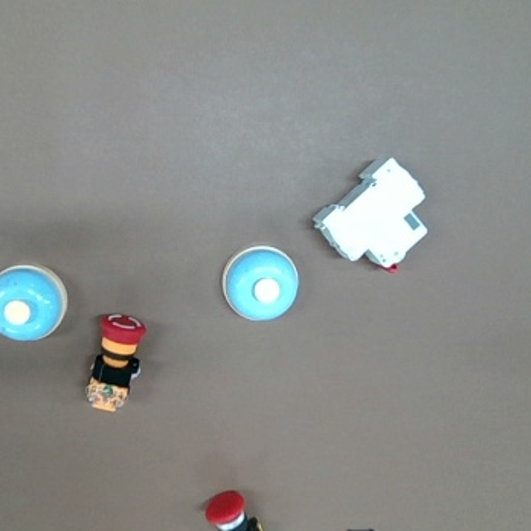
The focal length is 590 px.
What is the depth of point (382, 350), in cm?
53.1
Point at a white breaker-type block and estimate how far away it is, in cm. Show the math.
Location: (376, 222)
Endpoints: (342, 253), (417, 182)
Span in pixels = √((417 − 342)² + (253 − 182)²) = 103 px
Physical span ≈ 8.0 cm
Distance from the camera = focal length × physical span / span in pixels = 590 × 8.0 / 103 = 45.8 cm
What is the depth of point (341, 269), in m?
0.511
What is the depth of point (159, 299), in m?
0.507
